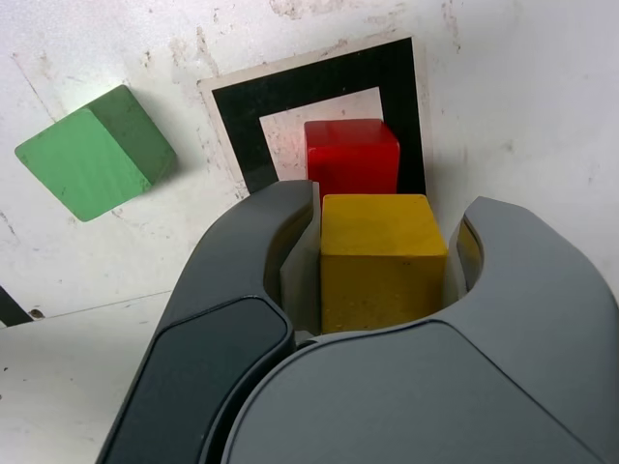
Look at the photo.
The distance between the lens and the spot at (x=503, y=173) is 21 cm.
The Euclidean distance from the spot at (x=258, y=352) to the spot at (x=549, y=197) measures 22 cm.
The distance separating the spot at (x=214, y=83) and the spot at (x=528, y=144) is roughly 17 cm.
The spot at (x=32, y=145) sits 15 cm from the camera.
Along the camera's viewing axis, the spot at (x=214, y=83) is 18 cm out.
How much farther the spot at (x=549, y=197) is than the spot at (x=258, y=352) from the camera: 16 cm.
